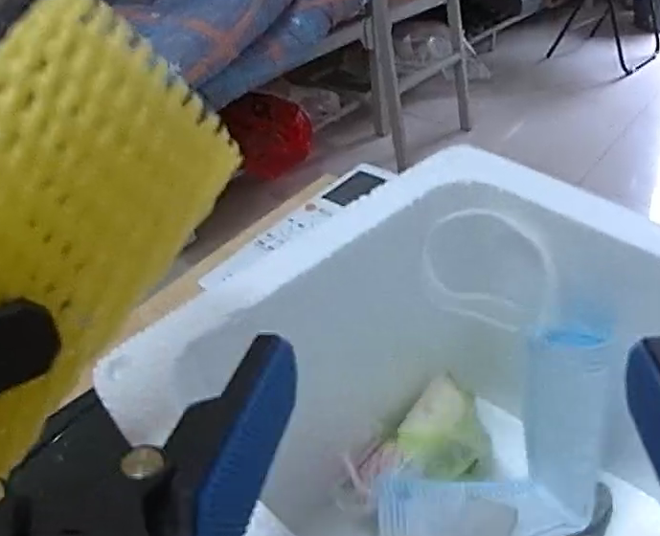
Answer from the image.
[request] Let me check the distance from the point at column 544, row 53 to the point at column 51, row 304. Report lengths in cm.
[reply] The vector from the point at column 544, row 53 to the point at column 51, row 304 has a length of 277.6 cm.
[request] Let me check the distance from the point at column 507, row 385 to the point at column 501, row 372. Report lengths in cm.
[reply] The vector from the point at column 507, row 385 to the point at column 501, row 372 has a length of 0.9 cm.
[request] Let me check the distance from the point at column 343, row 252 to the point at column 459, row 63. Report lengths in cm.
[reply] The vector from the point at column 343, row 252 to the point at column 459, row 63 has a length of 188.5 cm.
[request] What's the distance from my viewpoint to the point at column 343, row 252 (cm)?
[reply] The point at column 343, row 252 sits 20.5 cm from the camera.
